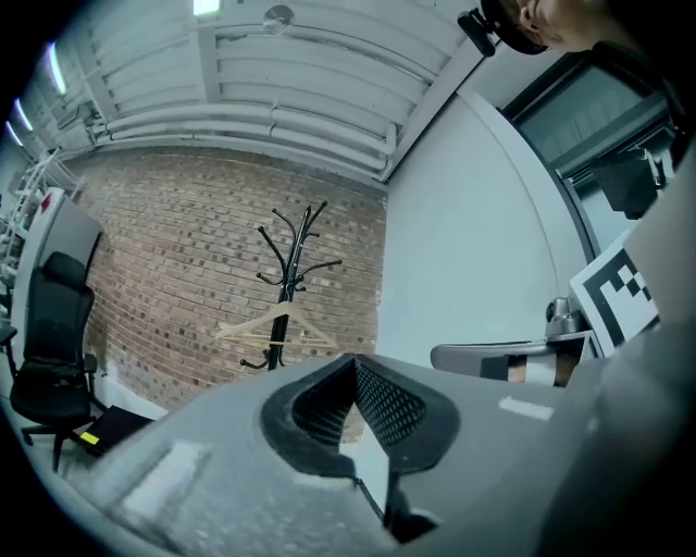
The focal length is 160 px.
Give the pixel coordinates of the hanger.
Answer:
[272,322]

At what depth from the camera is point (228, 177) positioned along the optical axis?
3.400ft

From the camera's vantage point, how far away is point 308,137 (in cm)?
101.1

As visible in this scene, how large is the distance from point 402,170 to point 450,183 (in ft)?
2.46

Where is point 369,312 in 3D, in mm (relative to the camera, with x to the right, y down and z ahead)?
(135, 268, 1157)

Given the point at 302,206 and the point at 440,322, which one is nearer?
the point at 440,322

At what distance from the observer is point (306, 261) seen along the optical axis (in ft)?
3.60

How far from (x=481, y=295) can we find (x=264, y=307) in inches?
43.34

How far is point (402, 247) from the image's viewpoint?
3.540 ft

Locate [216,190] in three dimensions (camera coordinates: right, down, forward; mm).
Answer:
(-1040, -662, 983)

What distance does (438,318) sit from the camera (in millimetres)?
654

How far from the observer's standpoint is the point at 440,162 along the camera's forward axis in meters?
0.81

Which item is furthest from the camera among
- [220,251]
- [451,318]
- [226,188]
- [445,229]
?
[226,188]

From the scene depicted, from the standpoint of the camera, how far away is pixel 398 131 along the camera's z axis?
3.850 feet

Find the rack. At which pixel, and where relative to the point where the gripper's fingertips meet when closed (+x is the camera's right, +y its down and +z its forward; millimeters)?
(286, 277), offset (-261, -44, 514)

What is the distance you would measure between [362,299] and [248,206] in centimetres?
109.6

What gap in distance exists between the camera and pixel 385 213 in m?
1.45

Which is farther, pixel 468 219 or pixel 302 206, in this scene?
pixel 302 206

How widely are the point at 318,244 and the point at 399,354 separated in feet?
2.94
